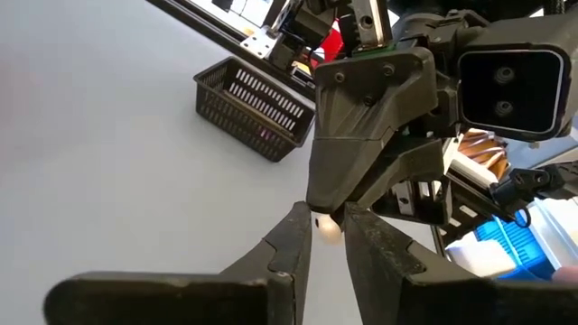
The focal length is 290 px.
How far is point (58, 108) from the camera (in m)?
0.29
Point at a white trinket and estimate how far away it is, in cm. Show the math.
Location: (327, 228)
Edge pixels: (321, 214), (337, 243)
Size in pixels = √((337 - 321)² + (243 - 214)²) = 33 px
True size ≈ 1.3 cm
Depth = focal length × true size / size in pixels = 290 × 1.3 / 33 = 11.4 cm
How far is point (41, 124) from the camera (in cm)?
26.7
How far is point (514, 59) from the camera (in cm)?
13.5
